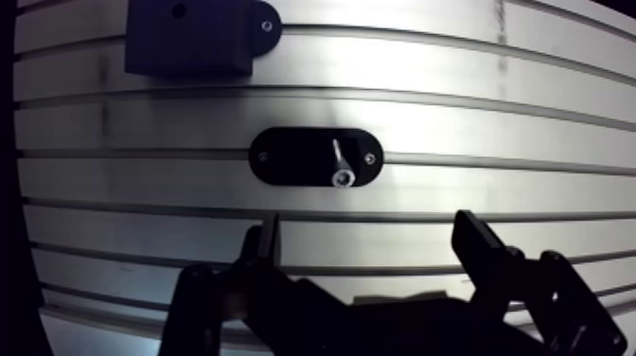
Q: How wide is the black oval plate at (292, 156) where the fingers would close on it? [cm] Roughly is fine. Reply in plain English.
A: Probably around 4 centimetres.
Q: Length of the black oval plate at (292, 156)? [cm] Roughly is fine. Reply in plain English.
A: Approximately 10 centimetres.
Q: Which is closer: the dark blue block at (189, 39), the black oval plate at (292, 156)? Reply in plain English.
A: It looks like the dark blue block is nearer.
